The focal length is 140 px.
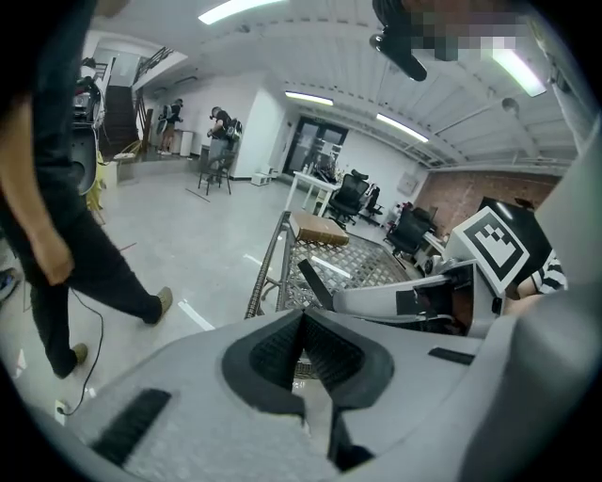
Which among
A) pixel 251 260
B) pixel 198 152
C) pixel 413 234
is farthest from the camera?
pixel 198 152

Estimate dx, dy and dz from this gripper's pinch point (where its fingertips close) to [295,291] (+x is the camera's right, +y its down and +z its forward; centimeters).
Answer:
(-2.1, 5.6, 18.9)

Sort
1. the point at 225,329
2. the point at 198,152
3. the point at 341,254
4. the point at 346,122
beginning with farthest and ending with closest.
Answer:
the point at 346,122, the point at 198,152, the point at 341,254, the point at 225,329

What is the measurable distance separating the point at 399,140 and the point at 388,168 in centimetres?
92.2

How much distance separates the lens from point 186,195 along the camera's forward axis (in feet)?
5.896

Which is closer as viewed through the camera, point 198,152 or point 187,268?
point 187,268

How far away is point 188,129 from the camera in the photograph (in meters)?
2.797

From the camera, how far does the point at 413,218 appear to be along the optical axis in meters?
2.189

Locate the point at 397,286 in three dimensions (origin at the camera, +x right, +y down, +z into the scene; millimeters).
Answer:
(76, 36, 98)

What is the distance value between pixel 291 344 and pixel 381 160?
17.357 feet

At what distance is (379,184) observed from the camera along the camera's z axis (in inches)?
163.98

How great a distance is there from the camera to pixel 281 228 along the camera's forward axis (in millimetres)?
505

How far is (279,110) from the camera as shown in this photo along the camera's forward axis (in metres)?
3.192

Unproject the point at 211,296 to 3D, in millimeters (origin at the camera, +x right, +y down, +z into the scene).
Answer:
(-596, 361, 808)

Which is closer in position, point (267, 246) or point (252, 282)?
point (252, 282)

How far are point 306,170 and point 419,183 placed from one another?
4262 mm

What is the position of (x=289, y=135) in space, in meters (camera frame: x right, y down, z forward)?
(-0.453, -3.761, 4.351)

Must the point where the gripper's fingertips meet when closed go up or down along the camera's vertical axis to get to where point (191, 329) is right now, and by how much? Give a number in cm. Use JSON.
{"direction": "down", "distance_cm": 43.3}

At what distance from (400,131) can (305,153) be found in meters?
3.156

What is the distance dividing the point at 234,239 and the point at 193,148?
4022mm

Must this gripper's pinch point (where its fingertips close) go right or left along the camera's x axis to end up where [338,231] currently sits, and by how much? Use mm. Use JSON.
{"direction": "right", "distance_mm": 134}

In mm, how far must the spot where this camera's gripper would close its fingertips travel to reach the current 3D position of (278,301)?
172

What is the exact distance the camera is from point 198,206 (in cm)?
166.0

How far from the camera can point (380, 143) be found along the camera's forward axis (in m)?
3.703

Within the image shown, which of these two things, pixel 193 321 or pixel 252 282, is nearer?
pixel 193 321

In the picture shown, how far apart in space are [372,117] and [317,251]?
4.375 metres

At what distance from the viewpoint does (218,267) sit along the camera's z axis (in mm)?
1021
